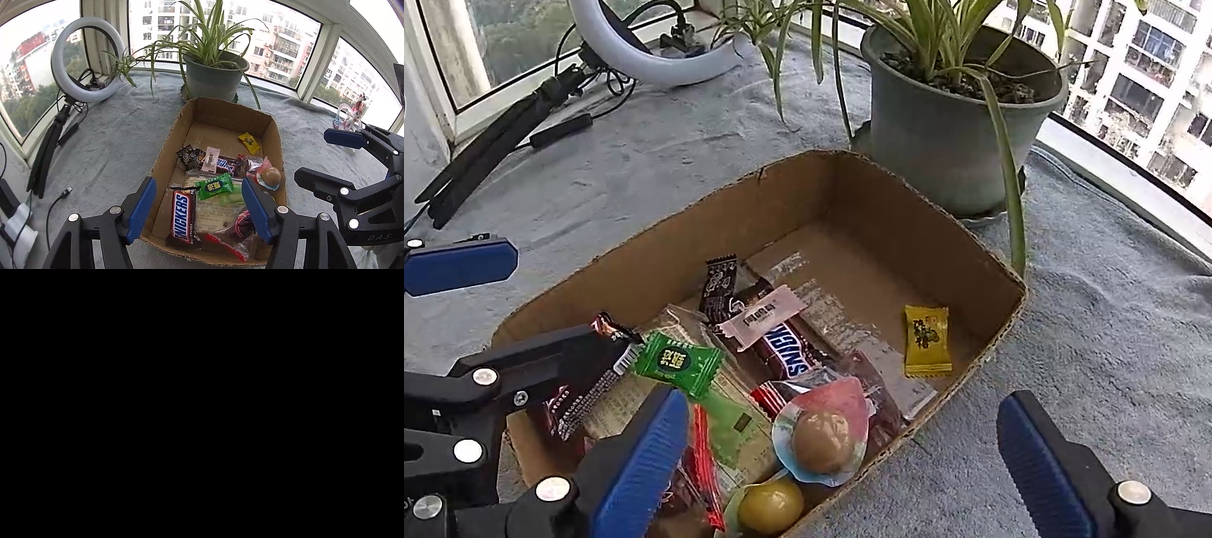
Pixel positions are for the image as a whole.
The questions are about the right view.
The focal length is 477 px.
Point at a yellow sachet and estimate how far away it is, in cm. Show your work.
Position in the image: (928, 339)
Edges: (926, 306), (928, 378)
Apparent size = √((928 − 926)² + (378 − 306)²) = 72 px
Physical size ≈ 4.5 cm
Distance = focal length × physical size ÷ apparent size = 477 × 4.5 ÷ 72 = 29.8 cm
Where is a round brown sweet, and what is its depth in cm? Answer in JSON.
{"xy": [825, 440], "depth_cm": 18.1}
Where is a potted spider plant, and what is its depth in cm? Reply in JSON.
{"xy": [953, 128], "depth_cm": 28.8}
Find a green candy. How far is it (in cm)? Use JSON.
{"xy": [675, 362], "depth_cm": 21.3}
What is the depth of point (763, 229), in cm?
31.8
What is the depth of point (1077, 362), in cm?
28.9
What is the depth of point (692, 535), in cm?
17.8
